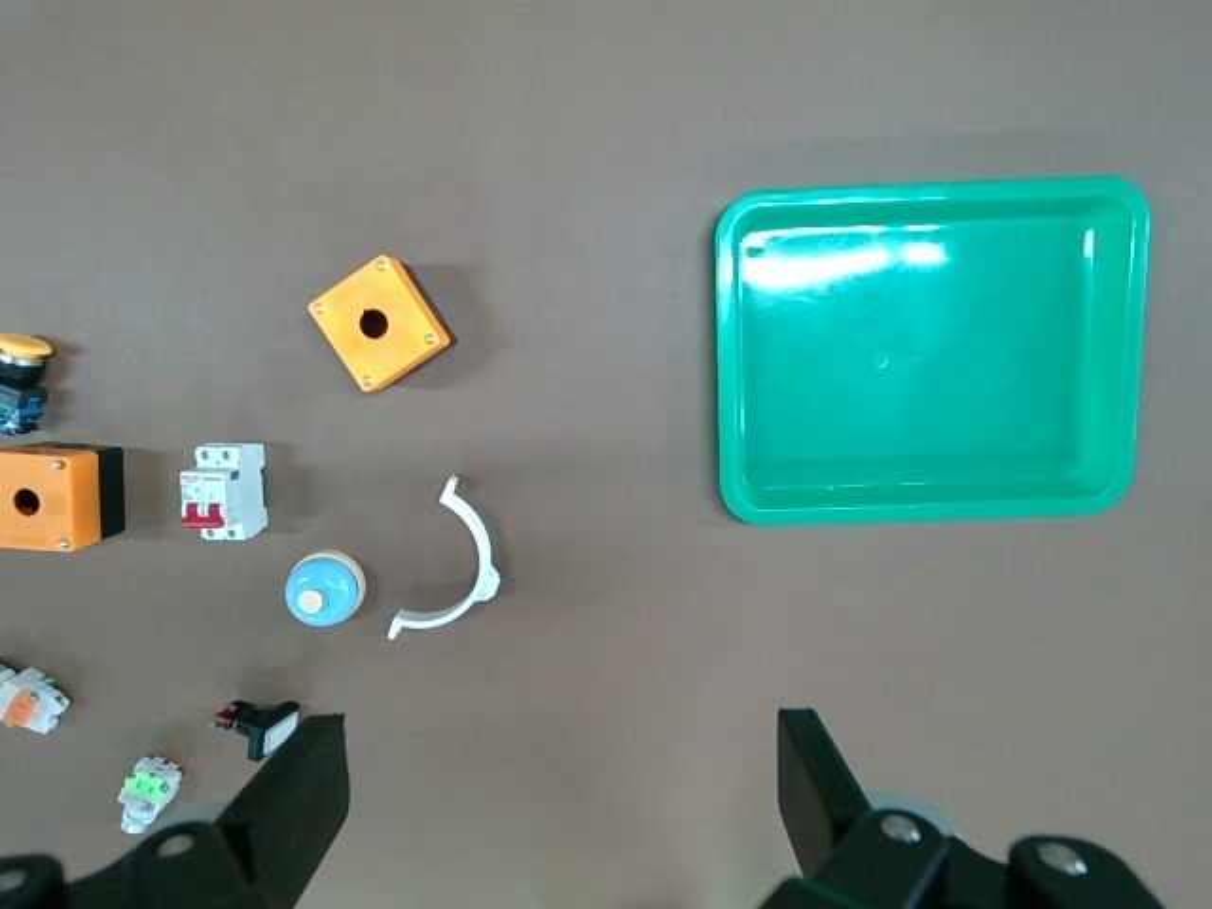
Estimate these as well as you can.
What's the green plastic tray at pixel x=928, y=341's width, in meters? For the green plastic tray at pixel x=928, y=341, the width is 0.33 m.
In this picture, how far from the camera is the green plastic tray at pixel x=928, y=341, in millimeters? Relative to the camera, the green plastic tray at pixel x=928, y=341 sits at a depth of 598 mm.
